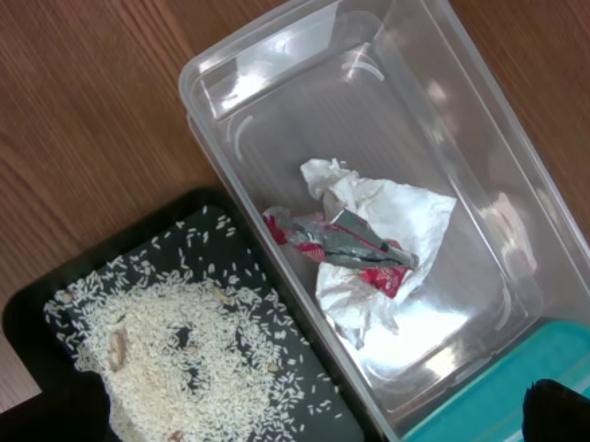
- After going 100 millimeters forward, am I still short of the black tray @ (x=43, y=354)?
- Yes.
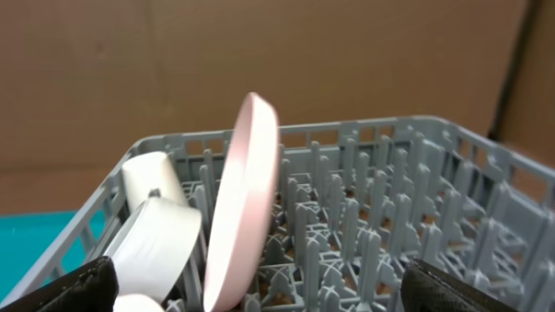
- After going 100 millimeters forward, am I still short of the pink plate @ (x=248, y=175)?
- No.
